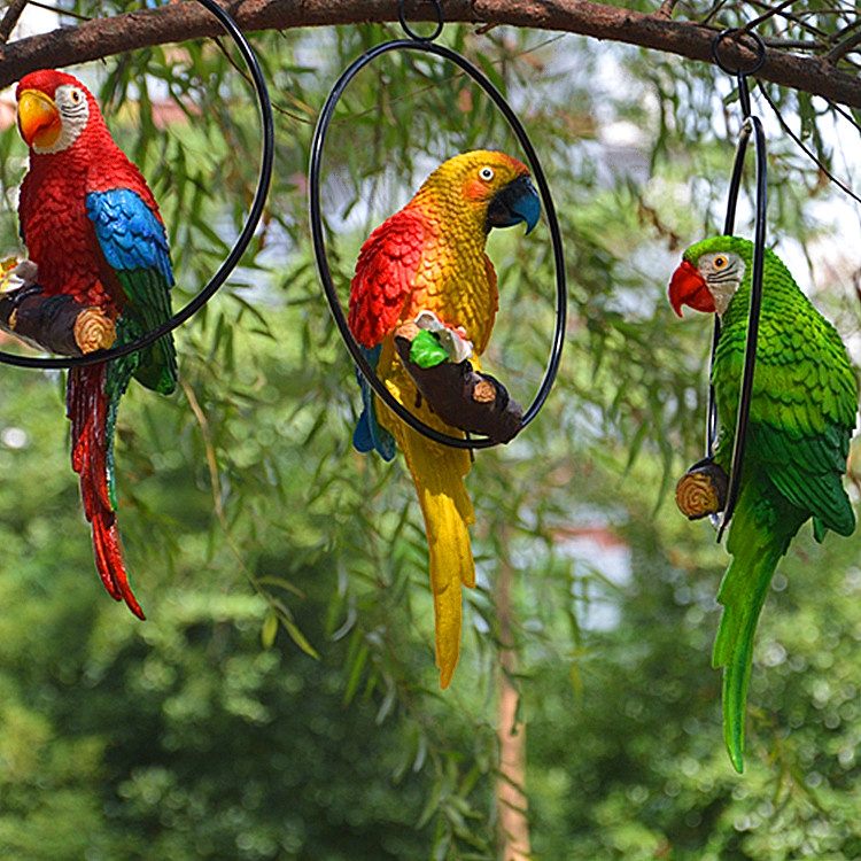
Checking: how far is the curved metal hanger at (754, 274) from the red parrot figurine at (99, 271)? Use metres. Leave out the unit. 0.36
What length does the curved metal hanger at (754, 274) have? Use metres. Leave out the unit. 0.27
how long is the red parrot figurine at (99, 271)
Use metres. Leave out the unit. 0.31
